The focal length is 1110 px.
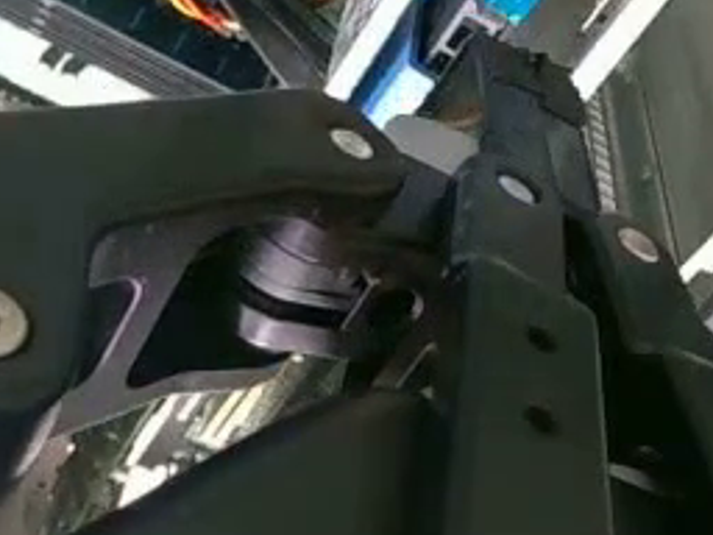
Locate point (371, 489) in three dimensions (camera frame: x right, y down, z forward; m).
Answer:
(0.001, 0.015, 0.079)

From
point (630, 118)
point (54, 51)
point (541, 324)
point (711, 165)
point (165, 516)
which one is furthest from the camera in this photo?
point (54, 51)

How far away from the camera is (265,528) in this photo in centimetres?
7.3

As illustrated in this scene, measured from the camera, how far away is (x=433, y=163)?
0.13 meters

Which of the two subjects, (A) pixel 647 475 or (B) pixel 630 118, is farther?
(B) pixel 630 118

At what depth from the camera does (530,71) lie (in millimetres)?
149

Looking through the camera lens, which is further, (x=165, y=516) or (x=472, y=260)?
(x=472, y=260)

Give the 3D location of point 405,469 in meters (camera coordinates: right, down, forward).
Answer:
(0.004, 0.015, 0.082)

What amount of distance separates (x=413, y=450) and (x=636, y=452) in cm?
2.9

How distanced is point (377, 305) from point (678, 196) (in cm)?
19.9

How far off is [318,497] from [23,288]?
0.081ft

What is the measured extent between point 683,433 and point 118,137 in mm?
54

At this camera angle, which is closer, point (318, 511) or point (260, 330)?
point (318, 511)

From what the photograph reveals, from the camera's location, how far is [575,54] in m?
0.21

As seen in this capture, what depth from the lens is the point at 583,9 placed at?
0.20m

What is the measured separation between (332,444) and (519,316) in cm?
2.1

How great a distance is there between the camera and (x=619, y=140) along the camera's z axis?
0.33m

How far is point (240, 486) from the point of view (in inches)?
2.95

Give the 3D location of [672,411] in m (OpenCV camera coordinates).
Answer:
(0.028, 0.012, 0.096)

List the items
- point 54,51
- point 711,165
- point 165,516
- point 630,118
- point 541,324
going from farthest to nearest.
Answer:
point 54,51 > point 630,118 > point 711,165 > point 541,324 > point 165,516

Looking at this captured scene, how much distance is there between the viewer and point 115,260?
0.296 ft

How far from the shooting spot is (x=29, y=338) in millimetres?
74

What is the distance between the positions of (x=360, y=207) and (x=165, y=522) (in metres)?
0.05
